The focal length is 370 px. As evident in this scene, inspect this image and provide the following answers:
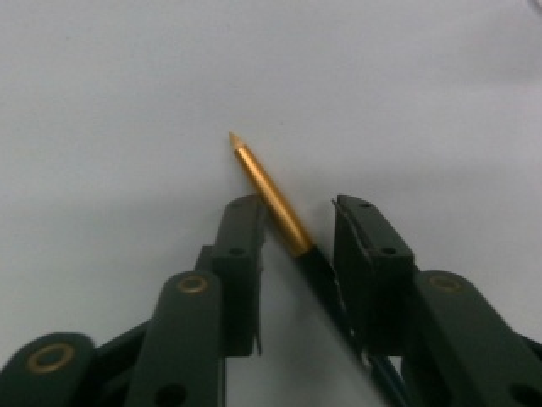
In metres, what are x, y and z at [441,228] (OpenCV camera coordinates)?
(0.054, 0.008, 0.117)

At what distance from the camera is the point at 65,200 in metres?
0.107

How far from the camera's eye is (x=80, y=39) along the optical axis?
0.107m

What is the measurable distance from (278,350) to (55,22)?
0.391 feet

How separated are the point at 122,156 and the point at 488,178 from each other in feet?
0.375

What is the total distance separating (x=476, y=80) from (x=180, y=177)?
0.323 ft

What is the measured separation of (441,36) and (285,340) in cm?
10.7

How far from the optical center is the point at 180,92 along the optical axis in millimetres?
110

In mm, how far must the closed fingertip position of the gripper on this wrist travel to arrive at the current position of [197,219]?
30

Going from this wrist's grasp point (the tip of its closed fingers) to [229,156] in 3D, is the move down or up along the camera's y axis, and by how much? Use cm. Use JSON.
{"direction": "up", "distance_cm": 2.1}

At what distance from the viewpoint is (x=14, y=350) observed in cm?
10.6

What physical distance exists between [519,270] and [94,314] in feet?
0.439

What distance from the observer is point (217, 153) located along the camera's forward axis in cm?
11.1

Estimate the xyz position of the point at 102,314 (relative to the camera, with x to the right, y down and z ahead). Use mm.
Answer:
(-51, 33, 108)

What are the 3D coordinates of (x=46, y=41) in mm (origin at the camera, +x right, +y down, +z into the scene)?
(-67, -48, 107)

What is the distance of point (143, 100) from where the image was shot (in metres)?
0.109

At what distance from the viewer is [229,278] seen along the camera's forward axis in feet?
0.223

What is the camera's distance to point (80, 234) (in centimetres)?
10.8

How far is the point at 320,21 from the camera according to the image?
11.4 centimetres

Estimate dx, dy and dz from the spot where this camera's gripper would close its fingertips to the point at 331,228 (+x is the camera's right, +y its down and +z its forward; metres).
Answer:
(0.011, 0.000, 0.000)

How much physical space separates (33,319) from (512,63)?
0.554 feet

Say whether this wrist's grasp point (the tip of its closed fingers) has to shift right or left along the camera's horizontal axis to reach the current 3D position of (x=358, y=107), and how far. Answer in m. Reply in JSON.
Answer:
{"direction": "right", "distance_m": 0.020}
